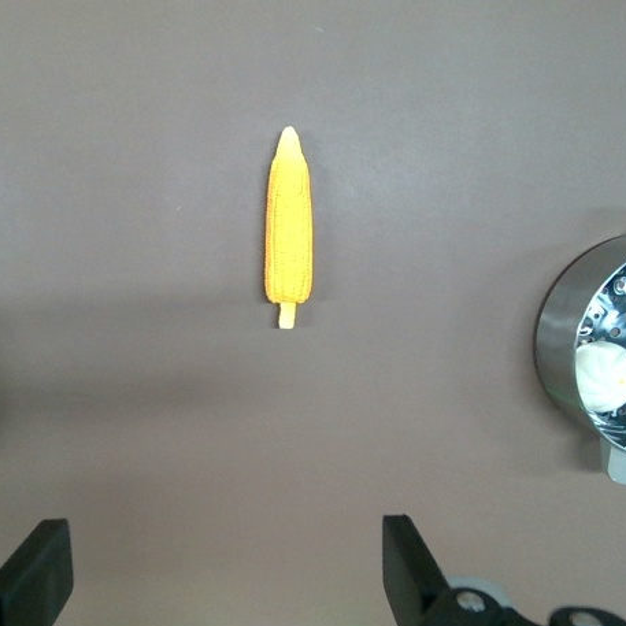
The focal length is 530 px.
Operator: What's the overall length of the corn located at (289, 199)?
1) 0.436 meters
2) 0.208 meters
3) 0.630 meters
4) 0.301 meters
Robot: 2
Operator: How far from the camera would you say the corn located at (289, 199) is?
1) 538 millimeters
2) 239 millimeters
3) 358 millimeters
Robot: 1
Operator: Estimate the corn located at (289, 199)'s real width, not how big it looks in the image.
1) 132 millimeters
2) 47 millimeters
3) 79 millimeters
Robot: 2
